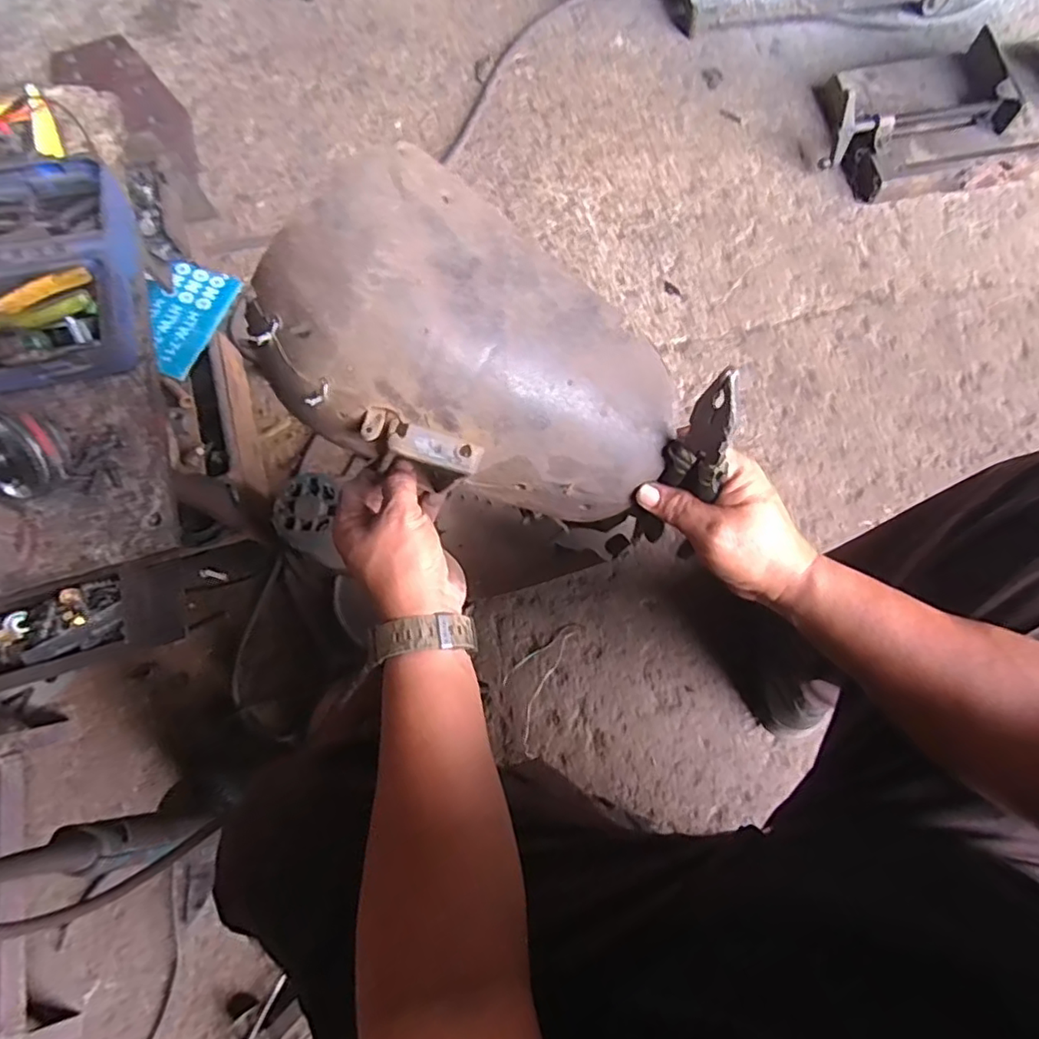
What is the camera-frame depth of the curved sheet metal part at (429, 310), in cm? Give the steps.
Opposite edges: (286, 219), (628, 509)
Physical size across the view ~ 29.5 cm
Apparent size = sqrt((628 - 286)**2 + (509 - 219)**2) = 448 px
Focal length ~ 610 px
Depth = focal length * physical size / apparent size = 610 * 29.5 / 448 = 40.2 cm
